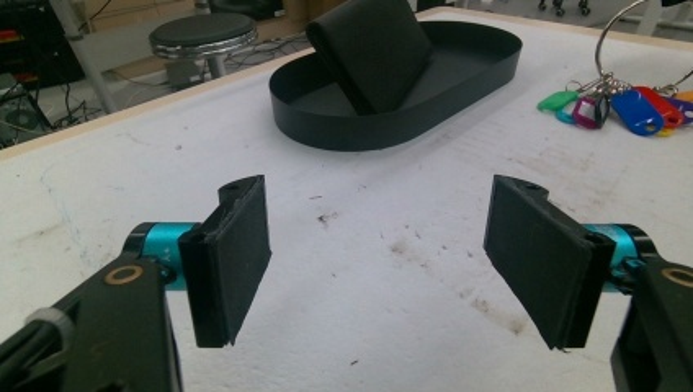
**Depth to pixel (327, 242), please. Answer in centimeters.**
20.7

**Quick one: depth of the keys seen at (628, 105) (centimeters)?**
28.8

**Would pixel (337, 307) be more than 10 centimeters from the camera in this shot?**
Yes.

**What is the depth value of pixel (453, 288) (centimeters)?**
17.9

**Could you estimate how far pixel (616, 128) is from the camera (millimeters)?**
291

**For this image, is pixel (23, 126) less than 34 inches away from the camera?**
No.

